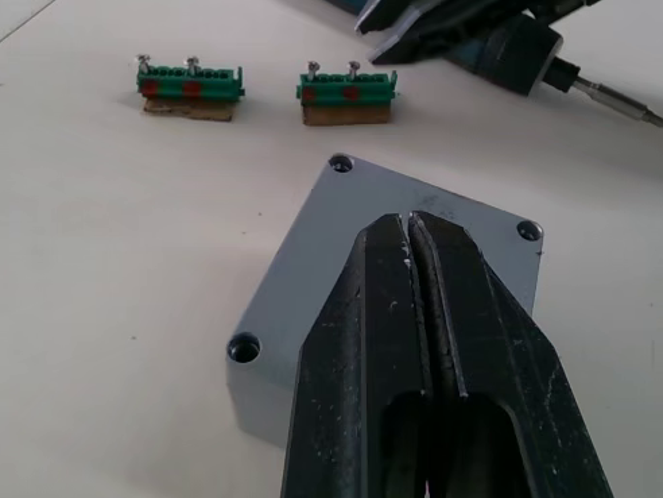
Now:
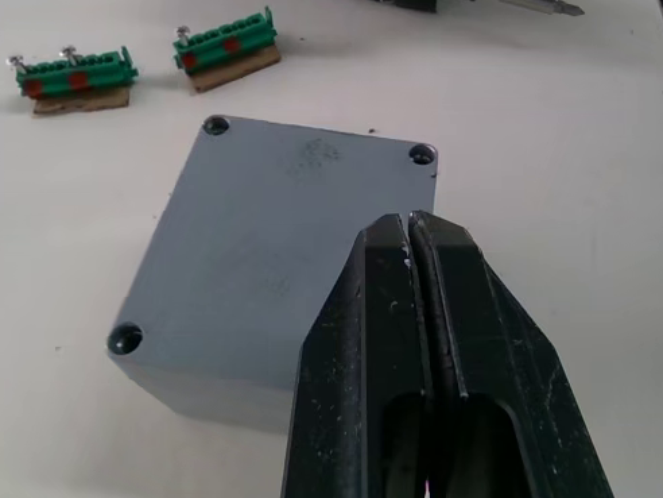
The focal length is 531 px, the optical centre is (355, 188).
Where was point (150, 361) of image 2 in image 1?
[265, 373]
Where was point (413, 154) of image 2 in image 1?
[519, 228]
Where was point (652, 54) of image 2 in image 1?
out of view
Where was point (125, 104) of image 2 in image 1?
[228, 120]
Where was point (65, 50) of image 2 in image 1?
[189, 60]
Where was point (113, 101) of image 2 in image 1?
[218, 115]
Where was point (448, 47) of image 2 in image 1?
[536, 131]
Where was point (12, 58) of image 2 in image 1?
[140, 57]
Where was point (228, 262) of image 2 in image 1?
hidden
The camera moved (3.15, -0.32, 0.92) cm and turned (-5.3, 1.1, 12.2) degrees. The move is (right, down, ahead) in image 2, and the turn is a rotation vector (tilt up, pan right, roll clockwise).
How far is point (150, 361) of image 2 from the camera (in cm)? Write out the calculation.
Same point in image 1: (265, 373)
Lens distortion: small
Without the rotation = (265, 373) rotated by (5.3, -1.1, -12.2) degrees = (292, 336)
Disparity in x = 292 - 150 = 142 px
Pixels from centre = 292 - 355 = -63 px
Depth = (focal length × move right - pixels from centre × move ahead) / disparity = (531 × 3.15 - (-63) × 0.92) / 142 = (1672.65 - (-57.96)) / 142 = 1730.61 / 142 = 12.2 cm
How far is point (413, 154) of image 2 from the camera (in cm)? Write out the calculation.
Same point in image 1: (519, 228)
Lens distortion: small
Without the rotation = (519, 228) rotated by (5.3, -1.1, -12.2) degrees = (508, 145)
Disparity in x = 508 - 413 = 95 px
Pixels from centre = 508 - 355 = 153 px
Depth = (focal length × move right - pixels from centre × move ahead) / disparity = (531 × 3.15 - 153 × 0.92) / 95 = (1672.65 - 140.76) / 95 = 1531.89 / 95 = 16.1 cm
